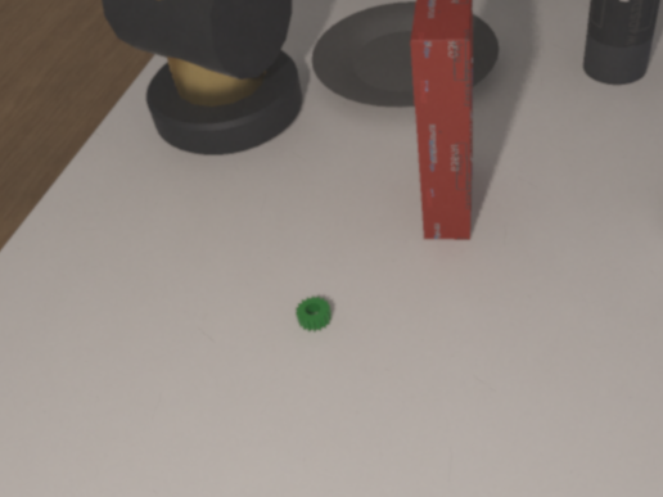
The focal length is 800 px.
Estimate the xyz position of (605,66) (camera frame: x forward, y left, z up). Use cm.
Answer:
(72.2, -25.1, 16.7)

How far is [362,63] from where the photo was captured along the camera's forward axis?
797 mm

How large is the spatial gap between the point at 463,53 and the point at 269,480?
29.3cm

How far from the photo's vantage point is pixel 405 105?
0.724 m

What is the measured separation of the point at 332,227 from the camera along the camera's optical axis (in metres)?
0.648

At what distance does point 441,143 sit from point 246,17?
0.700 feet

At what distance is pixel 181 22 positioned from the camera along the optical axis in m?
0.647

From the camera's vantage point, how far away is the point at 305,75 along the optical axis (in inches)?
31.60

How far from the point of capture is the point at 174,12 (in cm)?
64.6

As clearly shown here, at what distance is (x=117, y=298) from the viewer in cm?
62.5

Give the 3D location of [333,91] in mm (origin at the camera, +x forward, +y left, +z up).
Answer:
(752, -2, 145)

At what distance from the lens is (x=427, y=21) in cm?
51.3

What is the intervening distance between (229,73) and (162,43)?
0.199ft
